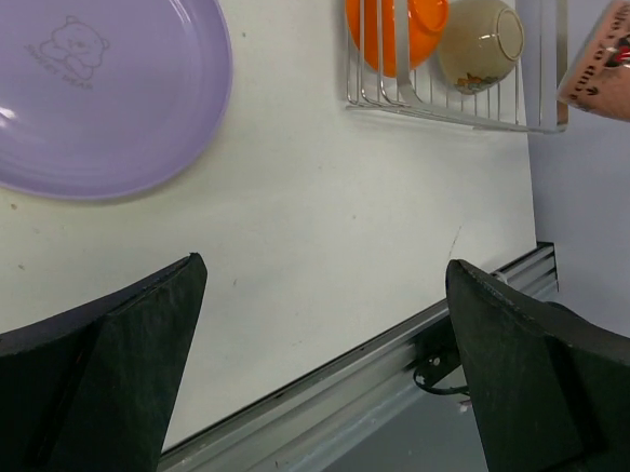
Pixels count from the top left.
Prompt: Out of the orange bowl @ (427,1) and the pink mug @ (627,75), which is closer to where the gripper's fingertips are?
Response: the pink mug

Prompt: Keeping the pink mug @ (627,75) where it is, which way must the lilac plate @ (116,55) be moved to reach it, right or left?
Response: right

